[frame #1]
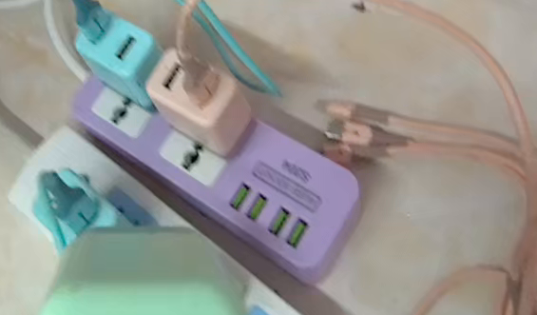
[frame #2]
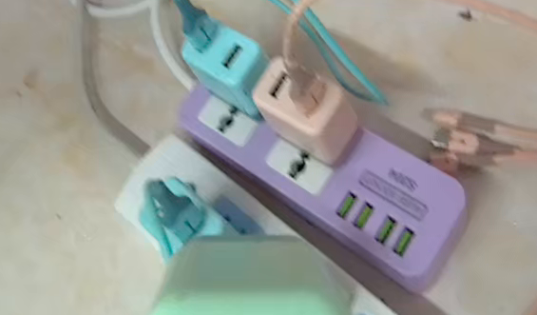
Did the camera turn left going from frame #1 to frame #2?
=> Yes.
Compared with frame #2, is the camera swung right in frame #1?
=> Yes.
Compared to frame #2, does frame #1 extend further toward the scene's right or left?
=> Right.
